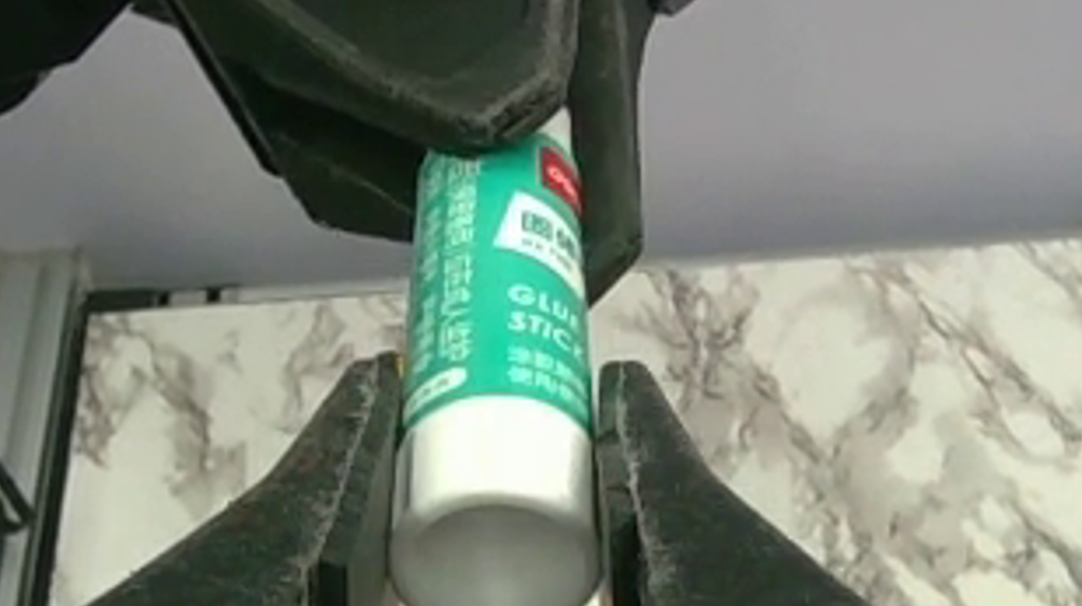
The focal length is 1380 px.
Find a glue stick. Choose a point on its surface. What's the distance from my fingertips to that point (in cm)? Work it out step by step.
Where the fingertips would meet: at (520, 393), depth ≈ 14.9 cm
Glue stick: at (502, 376), depth ≈ 12.7 cm
Ahead = object depth - fingertip depth = 12.7 - 14.9 = -2.2 cm
Right of the fingertips ≈ -0.1 cm
Down from the fingertips ≈ -0.4 cm
Total distance = √(ahead² + right² + down²) = √((-2.2)² + (-0.1)² + (-0.4)²) = 2.2 cm
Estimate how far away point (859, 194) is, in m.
0.906
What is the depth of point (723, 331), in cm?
81.1
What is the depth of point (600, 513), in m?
0.113
